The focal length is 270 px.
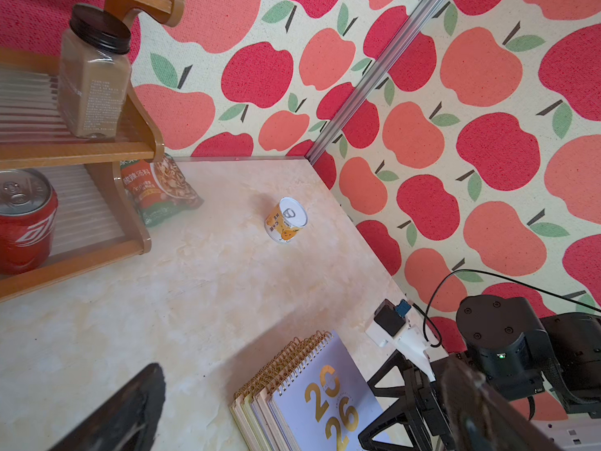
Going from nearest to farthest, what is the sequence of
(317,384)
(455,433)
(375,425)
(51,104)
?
(455,433)
(51,104)
(375,425)
(317,384)

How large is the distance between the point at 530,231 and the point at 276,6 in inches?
28.24

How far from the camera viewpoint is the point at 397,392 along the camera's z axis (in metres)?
0.38

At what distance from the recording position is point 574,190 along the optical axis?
1.949 ft

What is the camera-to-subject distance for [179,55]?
0.44 meters

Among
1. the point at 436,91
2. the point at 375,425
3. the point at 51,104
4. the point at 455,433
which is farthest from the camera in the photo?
the point at 436,91

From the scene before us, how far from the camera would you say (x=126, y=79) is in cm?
25.7

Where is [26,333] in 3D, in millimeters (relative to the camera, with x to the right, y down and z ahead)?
(-286, 105, 287)

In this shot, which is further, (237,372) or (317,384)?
(237,372)

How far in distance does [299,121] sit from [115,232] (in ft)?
1.81

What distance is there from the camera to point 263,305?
0.48 metres

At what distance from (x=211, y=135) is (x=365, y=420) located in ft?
1.88

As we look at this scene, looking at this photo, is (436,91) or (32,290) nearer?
(32,290)

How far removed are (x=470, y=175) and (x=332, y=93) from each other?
0.42m

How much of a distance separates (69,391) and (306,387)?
254mm

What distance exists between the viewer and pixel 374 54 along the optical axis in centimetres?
74.8

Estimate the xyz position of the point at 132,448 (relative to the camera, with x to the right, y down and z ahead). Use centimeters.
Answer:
(-4.9, 6.1, 8.2)

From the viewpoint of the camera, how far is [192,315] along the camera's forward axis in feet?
1.31

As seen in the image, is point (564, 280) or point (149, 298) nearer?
point (149, 298)

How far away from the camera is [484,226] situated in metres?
0.71

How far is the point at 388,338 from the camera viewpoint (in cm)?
33.3

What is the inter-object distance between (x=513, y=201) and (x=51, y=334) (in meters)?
0.88

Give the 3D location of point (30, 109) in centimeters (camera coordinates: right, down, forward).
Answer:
(-26.0, -10.5, 26.0)
